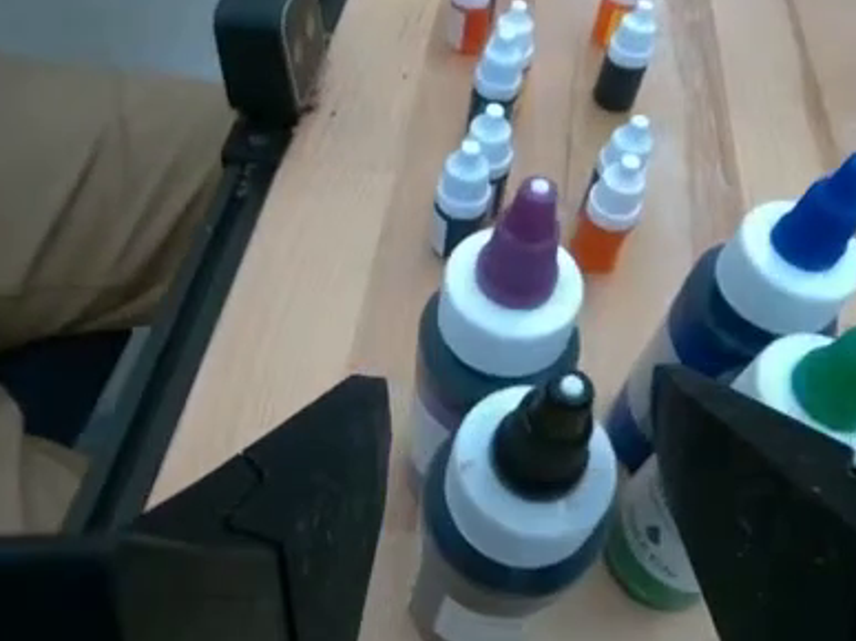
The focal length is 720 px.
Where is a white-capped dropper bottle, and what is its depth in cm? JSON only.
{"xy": [463, 186], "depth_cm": 23.5}
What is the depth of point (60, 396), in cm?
58.8
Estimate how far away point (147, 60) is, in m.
1.54
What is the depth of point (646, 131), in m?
0.24
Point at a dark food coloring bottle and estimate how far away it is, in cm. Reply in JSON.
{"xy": [518, 500], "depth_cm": 10.7}
